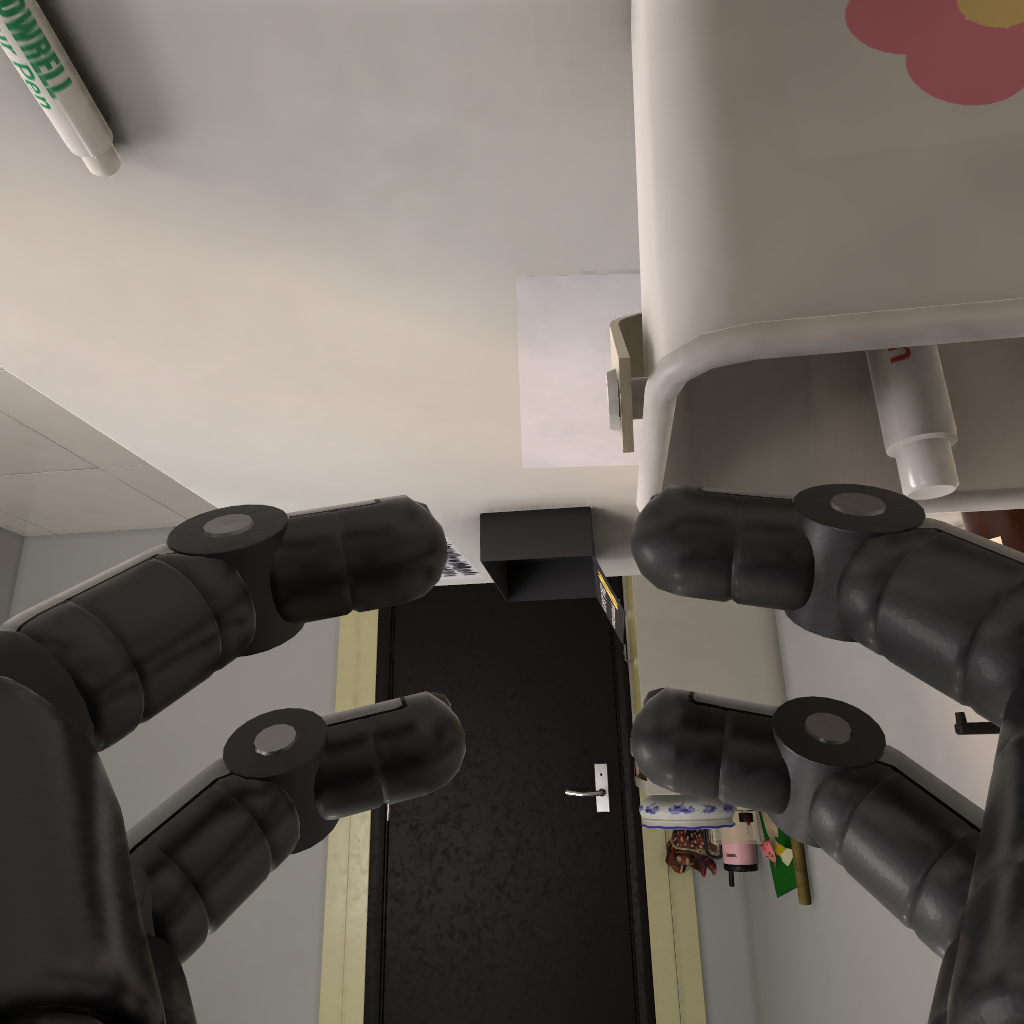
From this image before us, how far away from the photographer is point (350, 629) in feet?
8.989

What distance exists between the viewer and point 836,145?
115 millimetres

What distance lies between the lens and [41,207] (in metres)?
0.269

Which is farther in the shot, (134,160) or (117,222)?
(117,222)

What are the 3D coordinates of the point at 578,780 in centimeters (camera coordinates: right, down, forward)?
(22.0, 88.9, 248.3)

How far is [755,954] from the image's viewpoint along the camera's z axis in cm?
219.4

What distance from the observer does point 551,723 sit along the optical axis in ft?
8.375

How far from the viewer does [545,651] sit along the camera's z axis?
263.3 cm

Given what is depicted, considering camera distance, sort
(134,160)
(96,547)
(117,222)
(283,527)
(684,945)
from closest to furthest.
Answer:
(283,527) < (134,160) < (117,222) < (684,945) < (96,547)

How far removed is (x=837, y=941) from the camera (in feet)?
4.359

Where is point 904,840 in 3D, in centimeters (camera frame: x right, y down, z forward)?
(5.0, 4.2, 9.6)

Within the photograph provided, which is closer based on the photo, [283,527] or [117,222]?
[283,527]

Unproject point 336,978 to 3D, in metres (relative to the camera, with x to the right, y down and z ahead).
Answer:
(-0.557, 1.479, 2.377)

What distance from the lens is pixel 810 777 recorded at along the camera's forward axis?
0.109 m

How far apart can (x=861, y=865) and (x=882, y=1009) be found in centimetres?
132.5

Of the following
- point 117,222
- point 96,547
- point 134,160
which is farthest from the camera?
point 96,547

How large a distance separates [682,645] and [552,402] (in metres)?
1.329

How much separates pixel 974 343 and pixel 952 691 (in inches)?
5.11

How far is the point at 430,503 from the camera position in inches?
22.61

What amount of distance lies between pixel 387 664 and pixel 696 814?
1406mm

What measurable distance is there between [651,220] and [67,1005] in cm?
13.4
